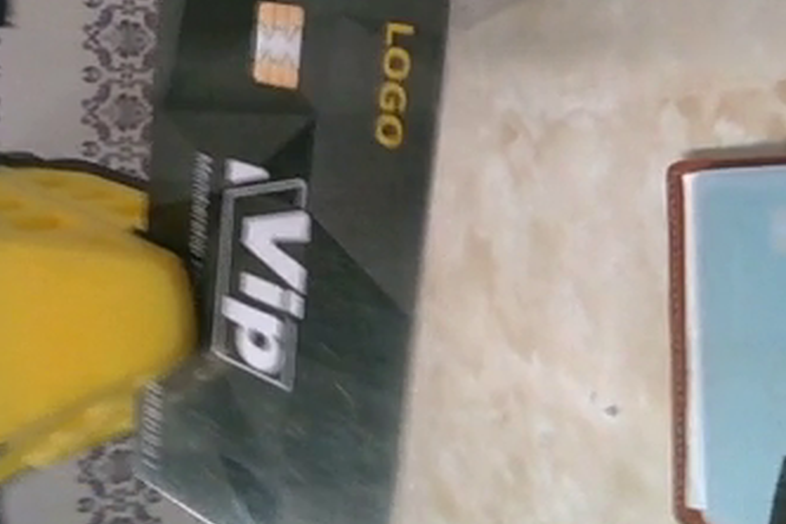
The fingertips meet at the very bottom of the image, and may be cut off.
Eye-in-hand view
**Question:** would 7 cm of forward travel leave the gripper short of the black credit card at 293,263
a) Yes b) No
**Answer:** b

